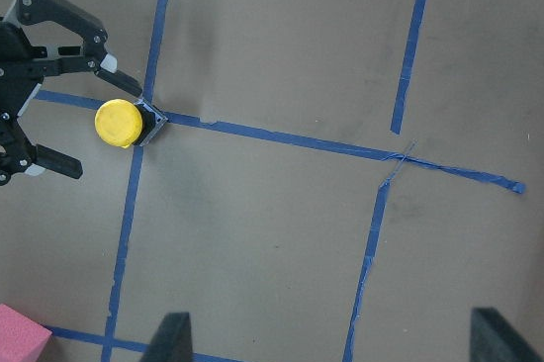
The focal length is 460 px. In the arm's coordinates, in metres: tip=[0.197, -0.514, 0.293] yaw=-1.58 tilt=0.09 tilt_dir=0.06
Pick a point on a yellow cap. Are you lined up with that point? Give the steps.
Yellow cap: pixel (119, 119)
Going straight down, the gripper lands at: (310, 209)
Gap right in the picture ≈ -0.157 m
Gap up in the picture ≈ 0.089 m
Picture right, in the arm's axes = (cos(yaw), sin(yaw)) = (cos(-1.58), sin(-1.58)) = (-0.009, -1.000)
Picture up, in the arm's axes = (-sin(yaw), cos(yaw)) = (1.000, -0.009)
Move = gap right · picture right + gap up · picture up = -0.157 · (-0.009, -1.000) + 0.089 · (1.000, -0.009) = (0.090, 0.156) m
Target = tip + move = (0.197, -0.514) + (0.090, 0.156) = (0.287, -0.358) m
Distance to move = √(0.090² + 0.156²) = 0.180 m
Lined up (within 0.02 m)? 0.180 ≥ 0.02, so no
